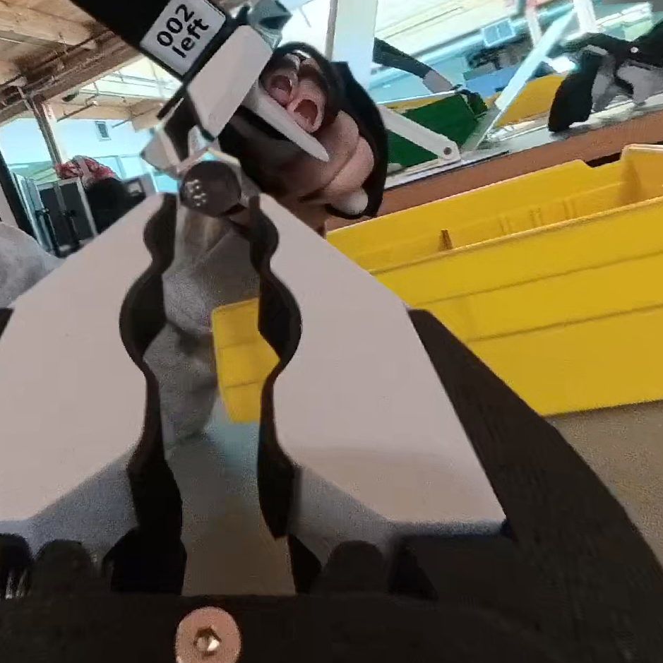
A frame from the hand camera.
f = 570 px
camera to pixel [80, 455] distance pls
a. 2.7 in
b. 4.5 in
a

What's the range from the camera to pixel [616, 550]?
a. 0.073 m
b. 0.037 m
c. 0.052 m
a

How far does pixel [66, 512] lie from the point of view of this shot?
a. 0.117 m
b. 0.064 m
b

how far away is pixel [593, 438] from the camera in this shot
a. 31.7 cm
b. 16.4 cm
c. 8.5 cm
a

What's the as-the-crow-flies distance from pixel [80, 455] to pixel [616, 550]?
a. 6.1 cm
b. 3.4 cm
a

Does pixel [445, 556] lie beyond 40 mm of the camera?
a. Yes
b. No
a

